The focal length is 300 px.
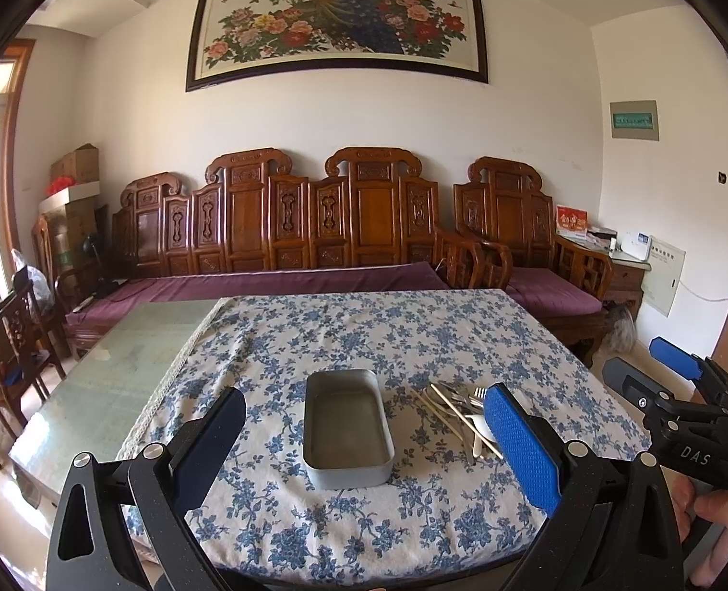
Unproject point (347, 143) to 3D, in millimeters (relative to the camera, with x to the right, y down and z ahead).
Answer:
(-89, -836, 1467)

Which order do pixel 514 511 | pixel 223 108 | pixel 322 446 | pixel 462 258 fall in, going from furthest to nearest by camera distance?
1. pixel 223 108
2. pixel 462 258
3. pixel 322 446
4. pixel 514 511

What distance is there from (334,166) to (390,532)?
1.56 meters

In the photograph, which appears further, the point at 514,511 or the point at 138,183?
the point at 138,183

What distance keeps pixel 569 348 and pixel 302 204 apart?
1559 millimetres

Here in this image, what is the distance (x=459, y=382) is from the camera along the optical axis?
55.2 cm

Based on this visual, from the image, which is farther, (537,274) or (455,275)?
(537,274)

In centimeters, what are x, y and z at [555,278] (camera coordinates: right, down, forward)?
(106.2, -10.0, 139.1)

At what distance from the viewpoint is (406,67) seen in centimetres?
128.7

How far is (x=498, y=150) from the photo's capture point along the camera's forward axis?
4.906 ft

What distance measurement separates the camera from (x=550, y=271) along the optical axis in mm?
1524

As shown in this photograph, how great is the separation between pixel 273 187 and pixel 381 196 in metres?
0.59

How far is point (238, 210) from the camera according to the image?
1489 millimetres

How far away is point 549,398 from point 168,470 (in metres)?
0.62

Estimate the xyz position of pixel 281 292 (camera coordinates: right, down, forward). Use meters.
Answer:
(-0.360, -0.015, 1.264)

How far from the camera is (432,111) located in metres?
1.41

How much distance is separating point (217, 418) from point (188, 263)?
174.4 centimetres

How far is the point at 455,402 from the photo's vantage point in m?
0.50

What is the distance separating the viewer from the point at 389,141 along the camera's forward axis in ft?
4.83

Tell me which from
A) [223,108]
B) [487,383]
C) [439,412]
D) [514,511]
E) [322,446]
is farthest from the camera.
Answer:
[223,108]

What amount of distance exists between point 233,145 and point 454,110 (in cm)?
127.8

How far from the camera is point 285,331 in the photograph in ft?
2.42
